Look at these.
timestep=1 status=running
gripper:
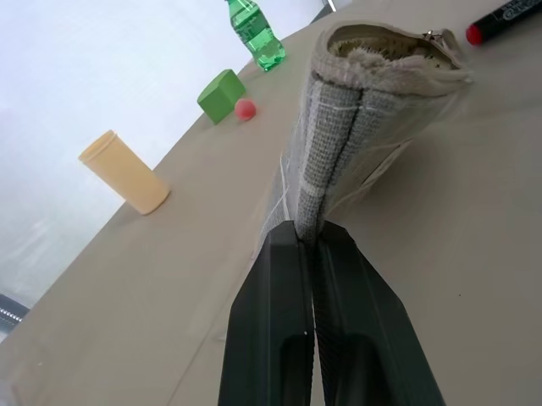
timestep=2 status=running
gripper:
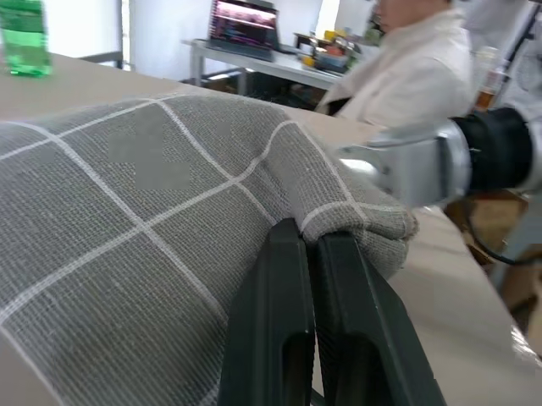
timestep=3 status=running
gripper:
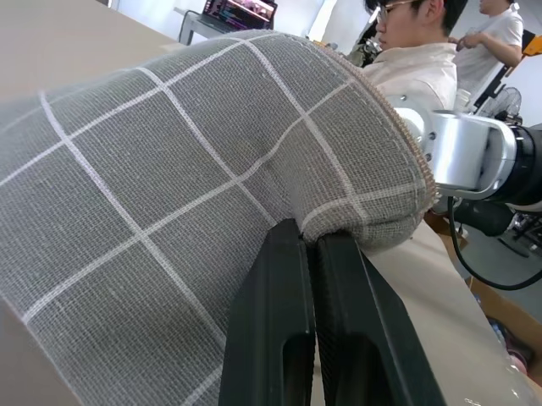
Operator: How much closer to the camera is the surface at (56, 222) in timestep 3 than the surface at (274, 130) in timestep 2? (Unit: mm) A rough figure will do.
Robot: 24 millimetres
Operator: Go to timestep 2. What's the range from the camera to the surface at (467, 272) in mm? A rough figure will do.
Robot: ~297 millimetres
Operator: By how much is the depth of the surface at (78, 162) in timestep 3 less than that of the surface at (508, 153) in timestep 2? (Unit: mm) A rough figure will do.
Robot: 117 millimetres
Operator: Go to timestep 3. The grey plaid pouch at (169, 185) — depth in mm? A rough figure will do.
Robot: ~103 millimetres
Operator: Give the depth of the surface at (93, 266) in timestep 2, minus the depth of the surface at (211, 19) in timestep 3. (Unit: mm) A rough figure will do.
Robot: -1298 millimetres
